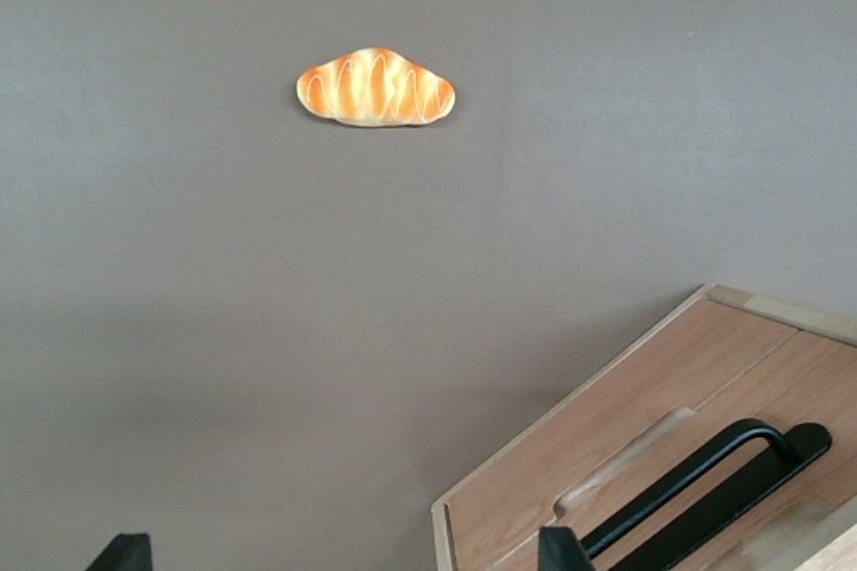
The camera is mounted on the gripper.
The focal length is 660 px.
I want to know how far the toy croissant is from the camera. 549mm.
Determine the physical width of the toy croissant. 65mm.
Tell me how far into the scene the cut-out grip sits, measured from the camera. 469mm.
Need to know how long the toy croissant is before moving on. 134mm.
